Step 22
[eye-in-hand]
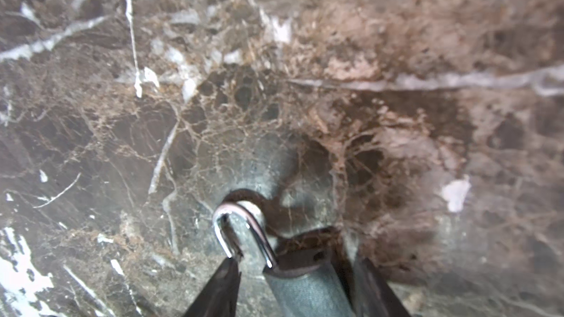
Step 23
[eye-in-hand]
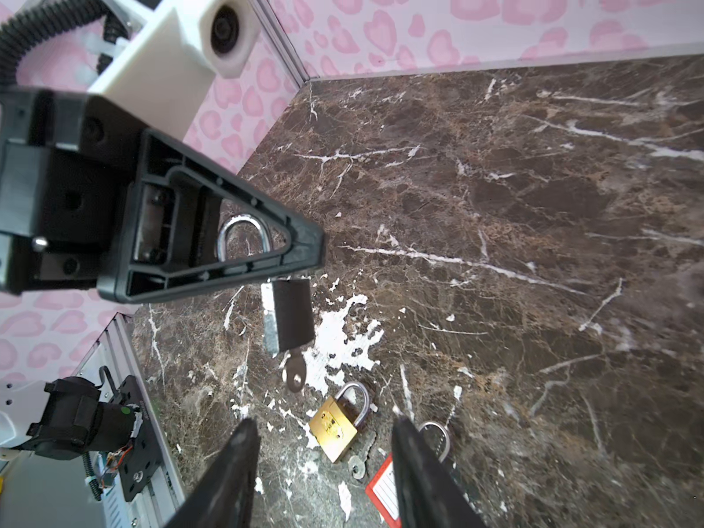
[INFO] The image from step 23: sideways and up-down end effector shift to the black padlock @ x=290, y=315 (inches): left 0.5, then up 0.4
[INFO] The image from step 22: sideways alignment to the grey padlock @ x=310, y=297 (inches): right 0.3
